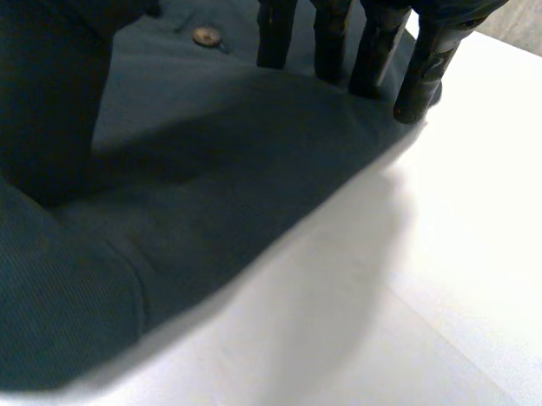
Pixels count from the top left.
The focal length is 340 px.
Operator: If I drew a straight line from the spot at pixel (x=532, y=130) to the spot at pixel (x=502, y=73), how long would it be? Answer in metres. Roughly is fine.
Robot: It comes to 0.13 m.
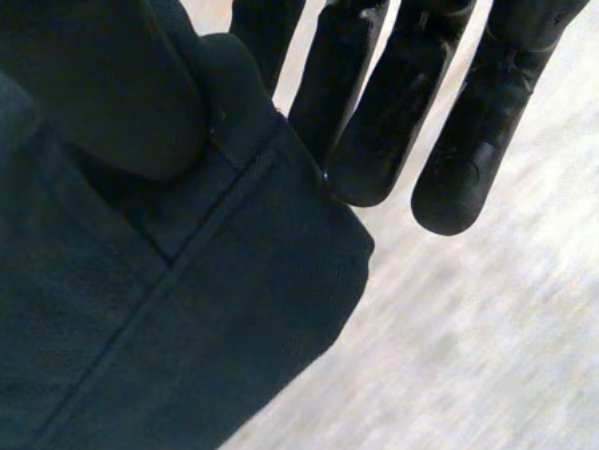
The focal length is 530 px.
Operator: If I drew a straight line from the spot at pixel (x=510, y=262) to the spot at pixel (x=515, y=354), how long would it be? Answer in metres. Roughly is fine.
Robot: It comes to 0.10 m.
